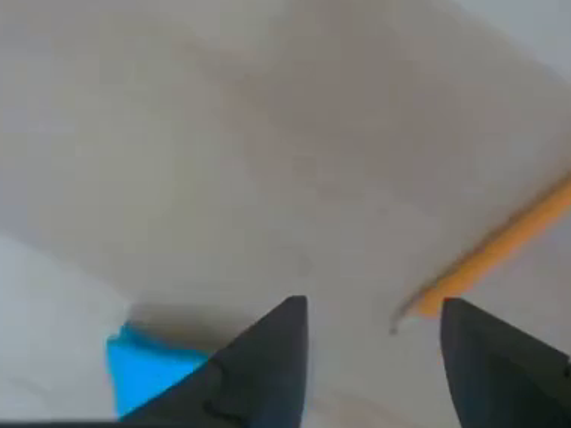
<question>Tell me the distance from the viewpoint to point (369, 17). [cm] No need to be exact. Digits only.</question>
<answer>14</answer>
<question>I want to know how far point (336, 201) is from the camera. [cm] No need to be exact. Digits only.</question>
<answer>16</answer>
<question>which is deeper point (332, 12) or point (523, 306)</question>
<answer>point (523, 306)</answer>
